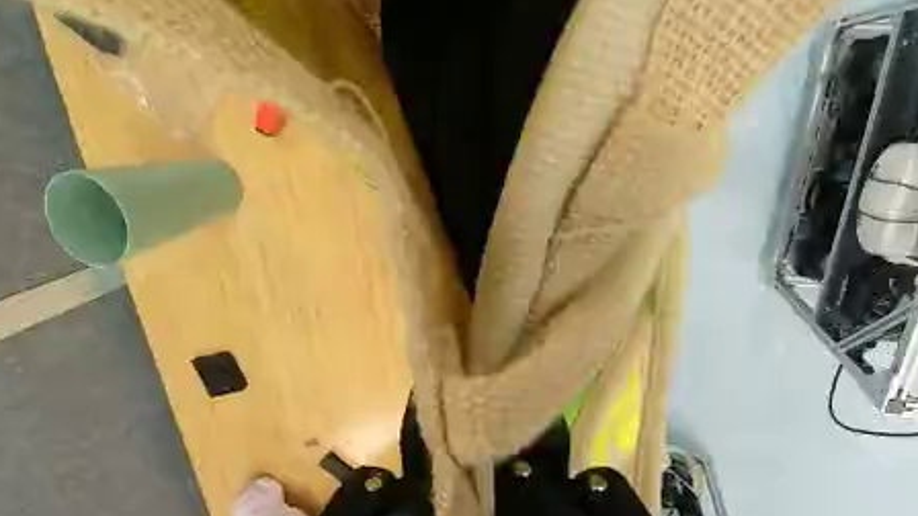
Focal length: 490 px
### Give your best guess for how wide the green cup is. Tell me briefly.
That'd be about 8.2 cm.

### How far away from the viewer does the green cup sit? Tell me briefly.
About 44.9 cm.

